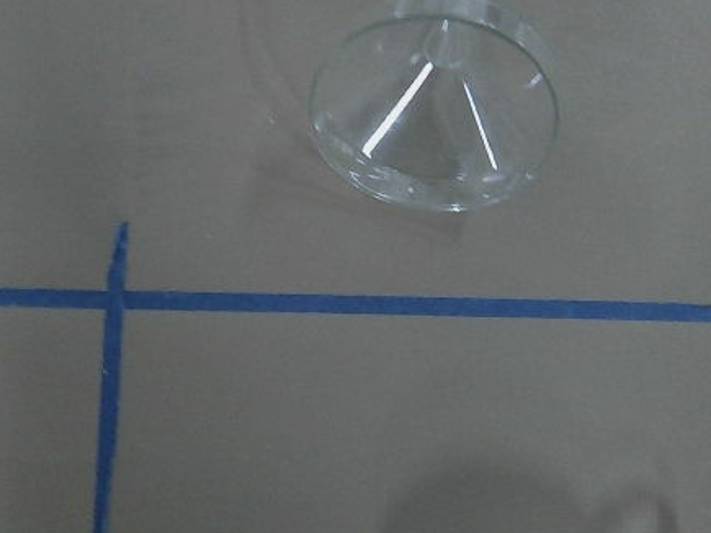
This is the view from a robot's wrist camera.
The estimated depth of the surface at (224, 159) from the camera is 38.9 cm.
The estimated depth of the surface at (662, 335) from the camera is 40.1 cm.
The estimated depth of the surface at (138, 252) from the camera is 37.9 cm.
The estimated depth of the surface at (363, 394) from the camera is 38.2 cm.
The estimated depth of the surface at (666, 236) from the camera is 40.6 cm.
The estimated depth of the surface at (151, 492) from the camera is 36.7 cm.
